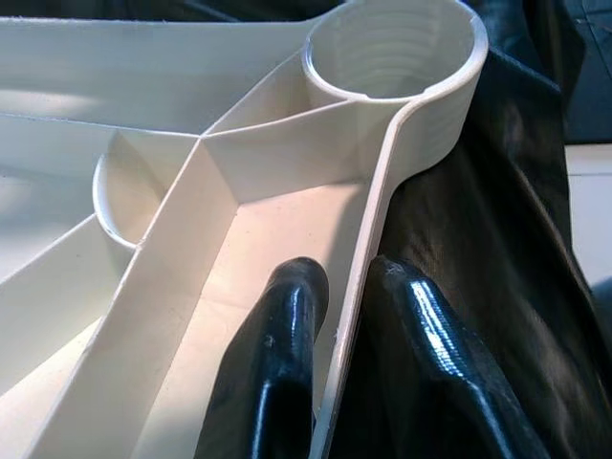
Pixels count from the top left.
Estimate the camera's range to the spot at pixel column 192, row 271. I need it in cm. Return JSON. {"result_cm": 13}
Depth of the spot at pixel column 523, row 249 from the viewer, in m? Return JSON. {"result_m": 0.11}
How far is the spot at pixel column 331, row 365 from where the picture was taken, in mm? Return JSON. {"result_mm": 81}
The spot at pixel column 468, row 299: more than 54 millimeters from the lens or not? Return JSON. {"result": true}
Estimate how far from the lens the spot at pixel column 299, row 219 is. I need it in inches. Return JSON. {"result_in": 5}
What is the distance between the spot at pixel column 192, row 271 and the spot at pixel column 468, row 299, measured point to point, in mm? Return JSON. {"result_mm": 87}
